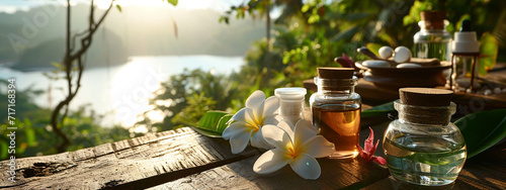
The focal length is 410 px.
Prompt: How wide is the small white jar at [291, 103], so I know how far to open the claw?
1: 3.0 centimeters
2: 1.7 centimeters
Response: 1: 3.0 centimeters

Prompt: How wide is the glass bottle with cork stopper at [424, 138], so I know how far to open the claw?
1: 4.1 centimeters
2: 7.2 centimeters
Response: 2: 7.2 centimeters

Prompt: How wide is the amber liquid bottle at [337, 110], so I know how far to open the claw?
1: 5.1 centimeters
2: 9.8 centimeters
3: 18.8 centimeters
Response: 1: 5.1 centimeters

